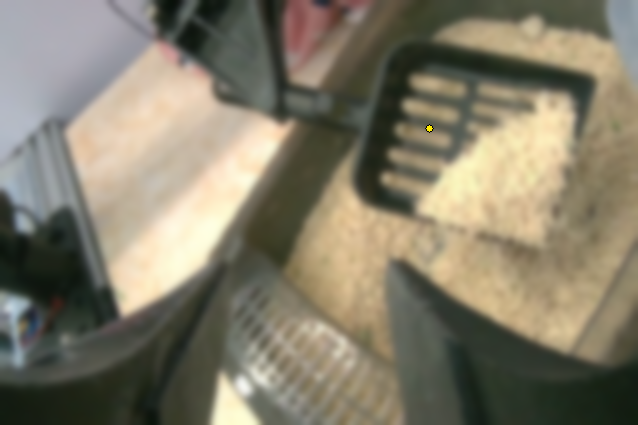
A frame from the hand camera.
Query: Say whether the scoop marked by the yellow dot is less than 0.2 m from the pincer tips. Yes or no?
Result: yes
